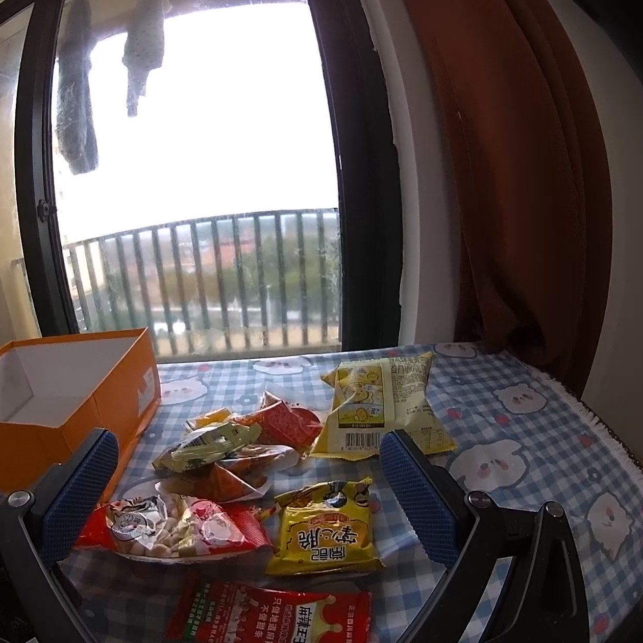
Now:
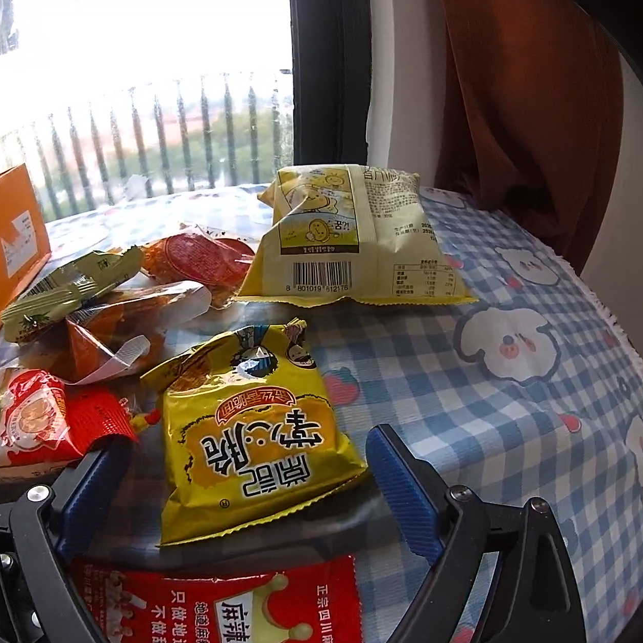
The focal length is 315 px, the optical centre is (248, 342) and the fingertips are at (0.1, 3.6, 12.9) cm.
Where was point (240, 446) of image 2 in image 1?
[316, 538]
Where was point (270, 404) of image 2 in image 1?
[336, 521]
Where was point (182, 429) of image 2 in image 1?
[290, 525]
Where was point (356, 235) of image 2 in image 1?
[383, 417]
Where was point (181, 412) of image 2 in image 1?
[292, 518]
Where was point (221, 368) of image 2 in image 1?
[317, 500]
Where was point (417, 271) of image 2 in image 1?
[419, 434]
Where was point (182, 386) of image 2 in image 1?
[295, 505]
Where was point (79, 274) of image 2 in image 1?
[220, 436]
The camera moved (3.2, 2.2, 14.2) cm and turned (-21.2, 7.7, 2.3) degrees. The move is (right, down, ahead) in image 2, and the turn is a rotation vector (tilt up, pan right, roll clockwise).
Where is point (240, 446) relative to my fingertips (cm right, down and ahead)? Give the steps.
In image 1: (316, 538)
Lens distortion: too large to triangulate
Depth by eye ≈ 11.4 cm
Right of the camera = (x - centre x) × depth / focal length = (240 - 248) × 11.4 / 315 = -0.3 cm
Down from the camera = (y - centre y) × depth / focal length = (446 - 342) × 11.4 / 315 = 3.8 cm
Offset = (right, down, depth) - fingertips = (-0.3, 3.8, 11.4) - (0.1, 3.6, 12.9) = (-0.4, 0.2, -1.5) cm
Would closing now pinch that exact spot? yes
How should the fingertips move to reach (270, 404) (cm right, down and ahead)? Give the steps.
In image 1: (336, 521)
Lens distortion: too large to triangulate
Depth by eye ≈ 12.3 cm
Right of the camera = (x - centre x) × depth / focal length = (270 - 248) × 12.3 / 315 = 0.9 cm
Down from the camera = (y - centre y) × depth / focal length = (404 - 342) × 12.3 / 315 = 2.4 cm
Offset = (right, down, depth) - fingertips = (0.9, 2.4, 12.3) - (0.1, 3.6, 12.9) = (0.8, -1.2, -0.6) cm
Would closing now pinch that exact spot? maybe
